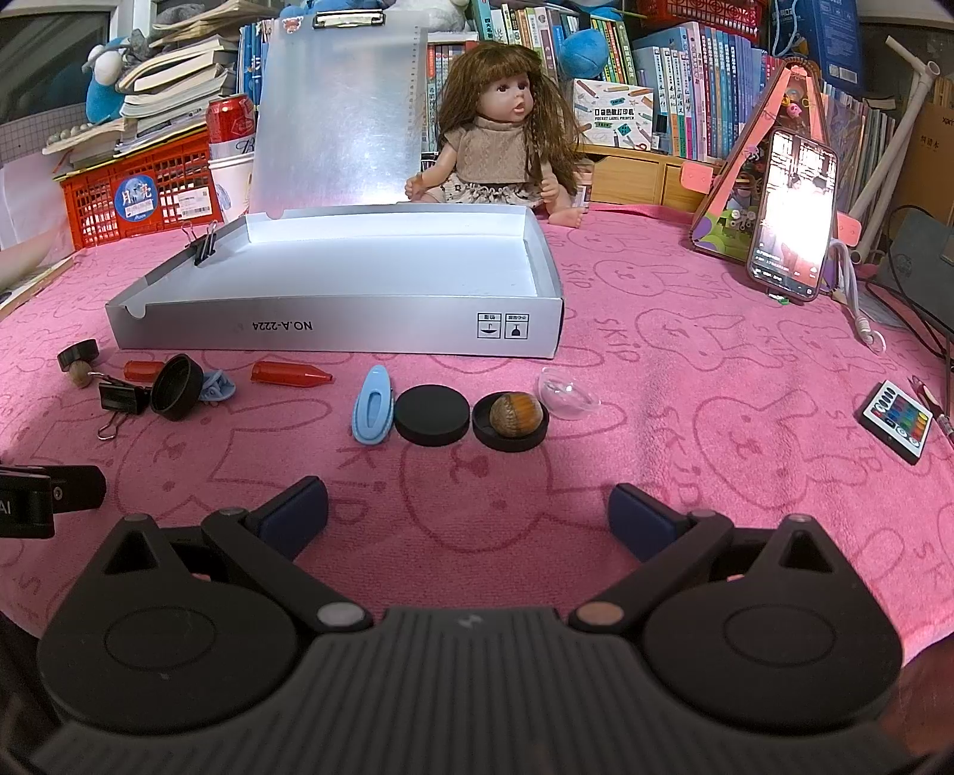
> If this photo were printed on thin paper, held up to a light and viewed from the back, on which side would the black round cap near (177,386) be: right or left? Answer in JSON.
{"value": "right"}
> If a vertical crop line were drawn between the black round lid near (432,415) and the black round cap near (177,386), which side, right or left, should you keep to retain the black round lid? Answer in JSON.
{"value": "right"}
